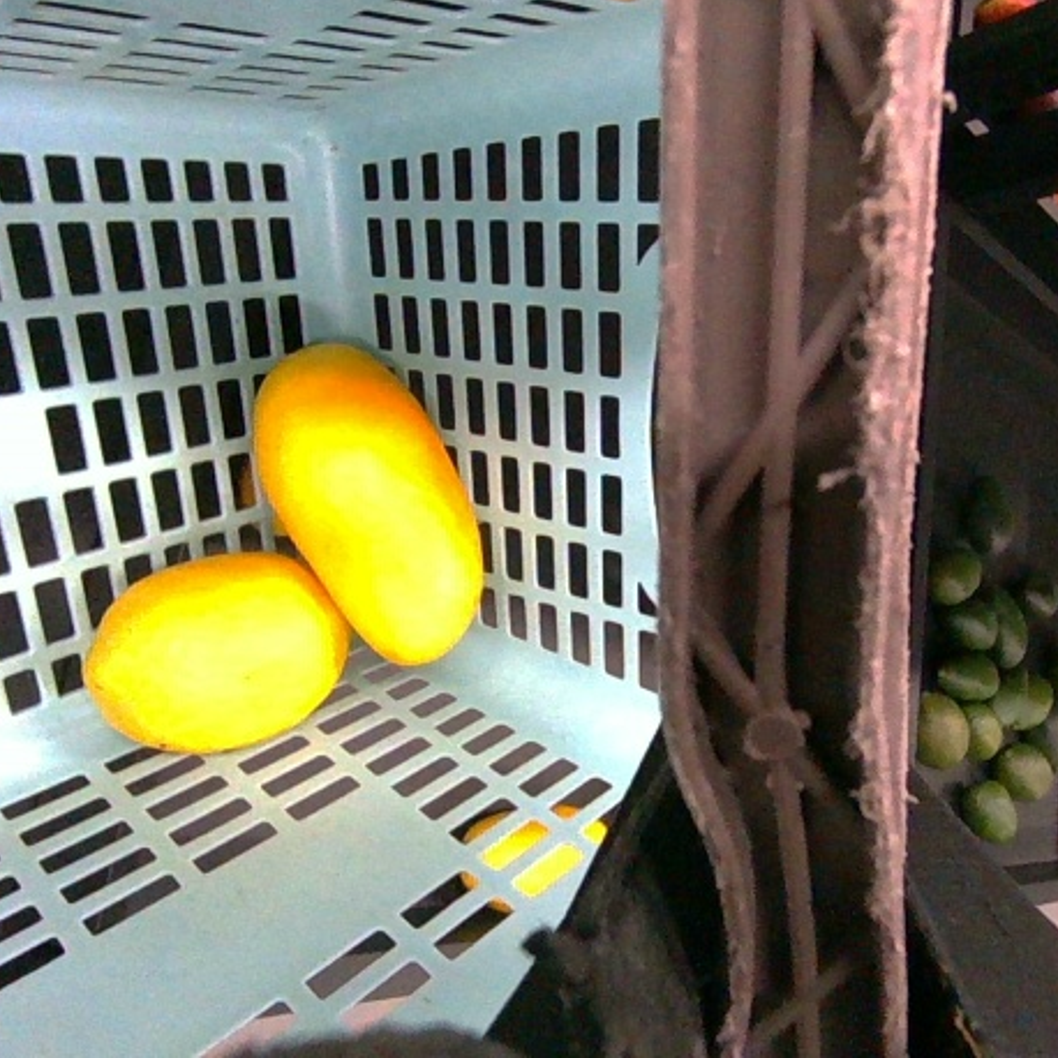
Q: Sliding the basket located at (218, 158) straight sideways out of the frame, which way is the shorter trip, right or left?
A: Left
Q: Which border of the image, right or left, is nearer to the lemon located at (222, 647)?
A: Left
Q: To move the lemon closer to the middle of the picture, which way would it have to go, left or right?
A: Right
